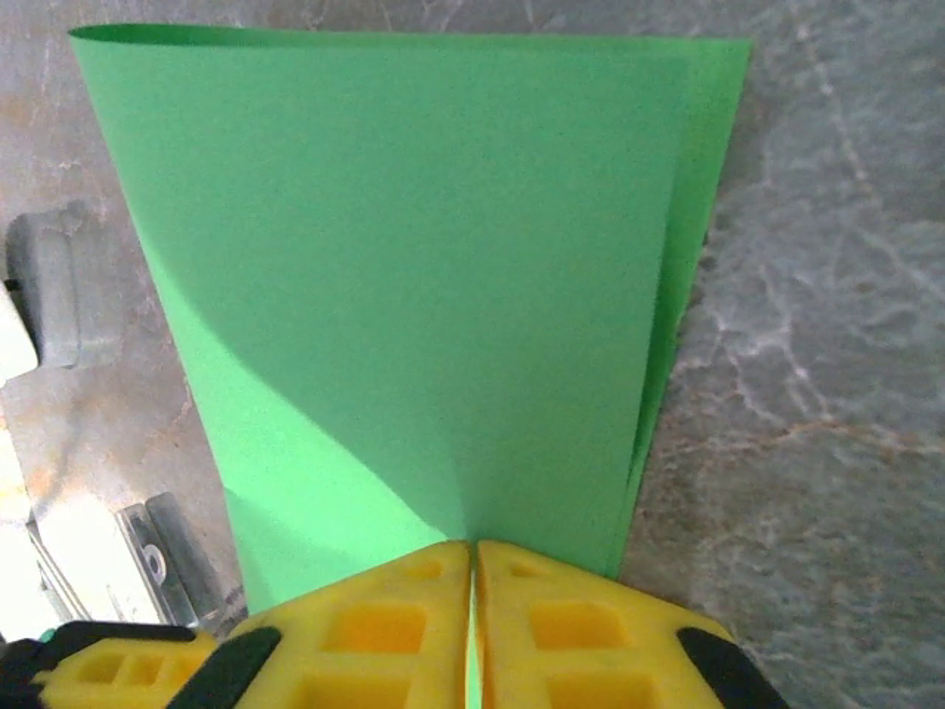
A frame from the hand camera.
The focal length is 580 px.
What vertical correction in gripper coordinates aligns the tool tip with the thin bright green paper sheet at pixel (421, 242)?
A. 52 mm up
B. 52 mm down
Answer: A. 52 mm up
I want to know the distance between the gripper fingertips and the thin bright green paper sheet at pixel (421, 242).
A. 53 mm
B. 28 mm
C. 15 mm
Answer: A. 53 mm
